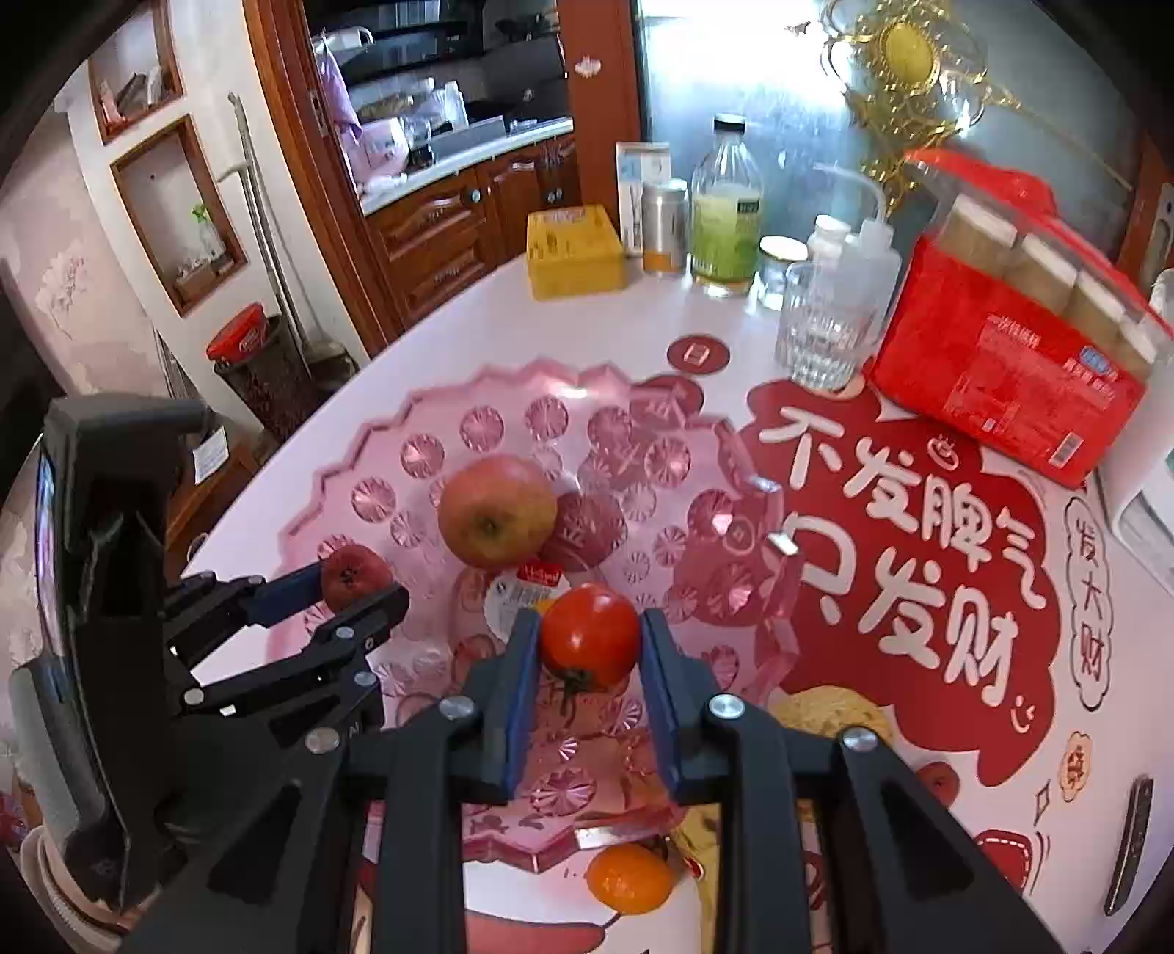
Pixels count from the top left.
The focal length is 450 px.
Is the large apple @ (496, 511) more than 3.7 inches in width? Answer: no
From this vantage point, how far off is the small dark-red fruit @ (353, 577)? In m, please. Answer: 0.169
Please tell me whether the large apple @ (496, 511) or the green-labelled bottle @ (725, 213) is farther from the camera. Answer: green-labelled bottle
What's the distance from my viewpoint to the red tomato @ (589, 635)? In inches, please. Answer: 4.0
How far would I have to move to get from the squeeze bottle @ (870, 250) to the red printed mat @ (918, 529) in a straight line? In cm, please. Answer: 25.0
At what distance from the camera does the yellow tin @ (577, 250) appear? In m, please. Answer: 0.423
